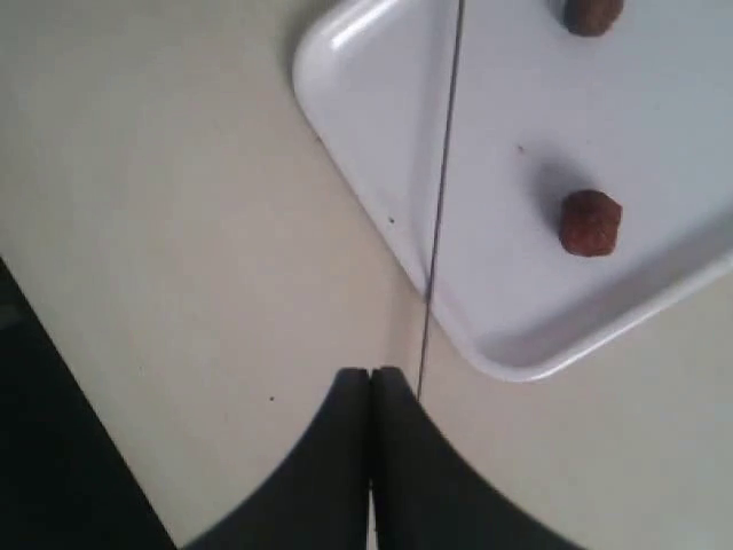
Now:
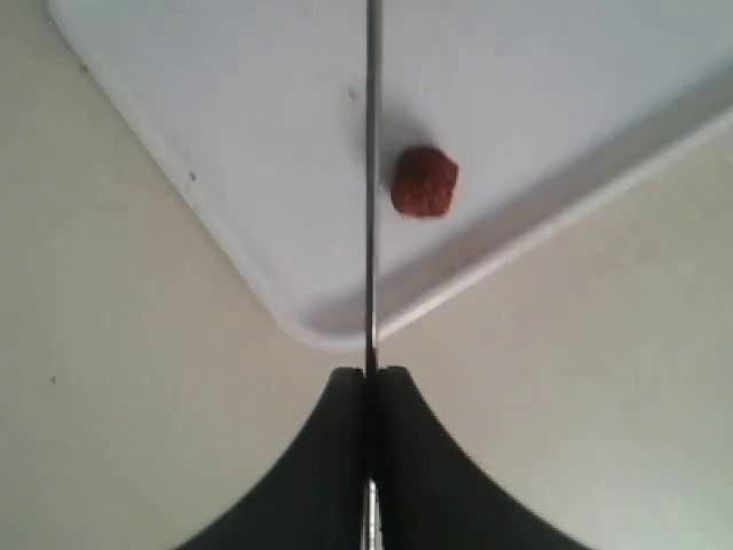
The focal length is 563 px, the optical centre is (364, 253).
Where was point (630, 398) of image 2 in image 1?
out of view
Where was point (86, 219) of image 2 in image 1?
[307, 259]
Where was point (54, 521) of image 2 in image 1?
hidden
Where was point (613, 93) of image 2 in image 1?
out of view
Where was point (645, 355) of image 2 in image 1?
out of view
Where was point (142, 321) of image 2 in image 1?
[342, 343]
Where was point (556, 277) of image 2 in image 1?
[726, 320]
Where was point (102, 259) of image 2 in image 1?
[316, 291]
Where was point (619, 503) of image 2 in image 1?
out of view
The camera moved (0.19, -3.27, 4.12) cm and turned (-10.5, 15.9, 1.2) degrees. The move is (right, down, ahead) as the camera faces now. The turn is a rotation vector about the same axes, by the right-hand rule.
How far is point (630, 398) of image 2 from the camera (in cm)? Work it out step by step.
Match in image 1: out of view, so can't triangulate
Depth by eye ≈ 25.3 cm
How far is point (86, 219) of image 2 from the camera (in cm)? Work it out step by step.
Match in image 1: (307, 259)
Lens distortion: small
Without the rotation = (307, 259) rotated by (10.5, -15.9, -1.2) degrees = (136, 154)
Disparity in y = 154 - 219 = -65 px
Pixels from centre = 154 - 253 = -99 px
Depth = (focal length * move down - pixels from centre * move ahead) / disparity = (563 * (-3.27) - (-99) * 4.12) / (-65) = (-1841.01 - (-407.88)) / (-65) = -1433.13 / (-65) = 22.0 cm
